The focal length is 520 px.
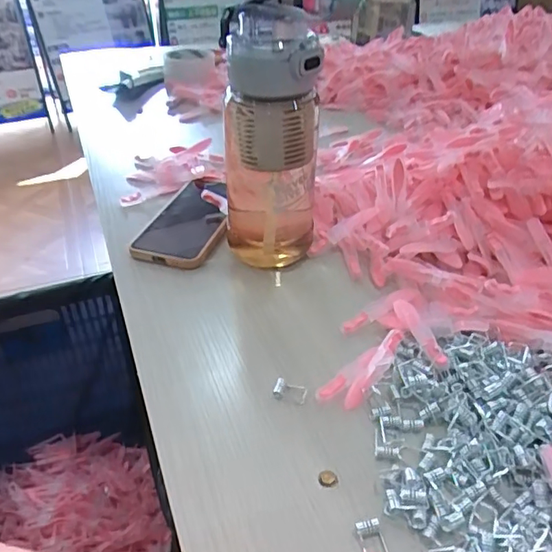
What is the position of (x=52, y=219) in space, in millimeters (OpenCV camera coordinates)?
(-808, -204, 1861)

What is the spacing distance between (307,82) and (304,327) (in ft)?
0.63

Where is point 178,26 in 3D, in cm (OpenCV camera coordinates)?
(-44.0, -112.3, 238.6)

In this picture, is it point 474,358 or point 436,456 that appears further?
point 474,358

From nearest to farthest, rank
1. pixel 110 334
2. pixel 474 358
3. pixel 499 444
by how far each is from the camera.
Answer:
pixel 499 444 < pixel 474 358 < pixel 110 334

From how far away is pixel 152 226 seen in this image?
0.53 metres

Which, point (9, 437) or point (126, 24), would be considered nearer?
point (9, 437)

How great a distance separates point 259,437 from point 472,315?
7.61 inches

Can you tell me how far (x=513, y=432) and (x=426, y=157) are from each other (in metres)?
0.29

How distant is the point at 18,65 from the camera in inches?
86.84

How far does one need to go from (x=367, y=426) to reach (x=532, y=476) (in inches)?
3.91

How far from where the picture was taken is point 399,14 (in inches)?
40.67

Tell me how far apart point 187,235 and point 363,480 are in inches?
12.41

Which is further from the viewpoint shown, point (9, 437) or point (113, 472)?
point (9, 437)

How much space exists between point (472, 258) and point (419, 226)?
55 mm

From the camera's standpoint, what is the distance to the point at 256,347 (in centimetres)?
42.5

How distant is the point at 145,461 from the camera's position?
1.05 metres

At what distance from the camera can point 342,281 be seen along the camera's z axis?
476 millimetres

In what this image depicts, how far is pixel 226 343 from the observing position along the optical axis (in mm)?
423

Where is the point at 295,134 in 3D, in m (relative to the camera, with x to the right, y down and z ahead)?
(0.016, -0.118, 0.442)

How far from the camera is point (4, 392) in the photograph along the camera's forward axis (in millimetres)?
1071

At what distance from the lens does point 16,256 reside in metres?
1.69

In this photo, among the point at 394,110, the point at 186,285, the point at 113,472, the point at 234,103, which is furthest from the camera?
the point at 113,472
